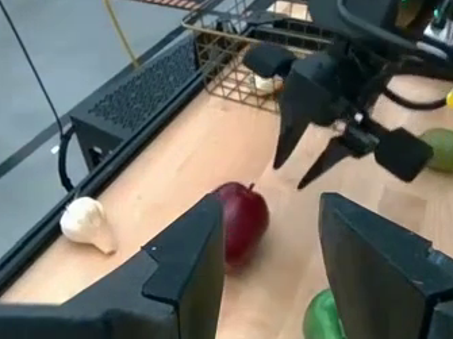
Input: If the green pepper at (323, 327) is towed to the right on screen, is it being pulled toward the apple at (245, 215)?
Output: no
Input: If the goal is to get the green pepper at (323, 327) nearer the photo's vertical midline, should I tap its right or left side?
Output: right
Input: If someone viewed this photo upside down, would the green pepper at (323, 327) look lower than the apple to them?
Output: no
